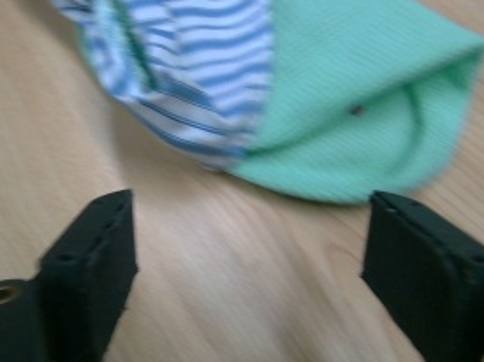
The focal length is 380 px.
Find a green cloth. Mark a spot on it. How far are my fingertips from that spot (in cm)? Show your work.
Where the fingertips would meet: at (247, 220), depth ~ 11.2 cm
Green cloth: at (377, 64), depth ~ 15.2 cm
Forward = object depth - fingertip depth = 15.2 - 11.2 = 4.0 cm
Right of the fingertips ~ 5.5 cm
Down from the fingertips ~ -6.0 cm
Total distance = sqrt(forward**2 + right**2 + down**2) = sqrt(4.0**2 + 5.5**2 + (-6.0)**2) = 9.1 cm
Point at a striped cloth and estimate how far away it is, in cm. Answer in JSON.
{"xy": [175, 34], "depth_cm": 13.7}
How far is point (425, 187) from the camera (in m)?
0.15
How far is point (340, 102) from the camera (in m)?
0.15
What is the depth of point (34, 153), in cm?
14.1
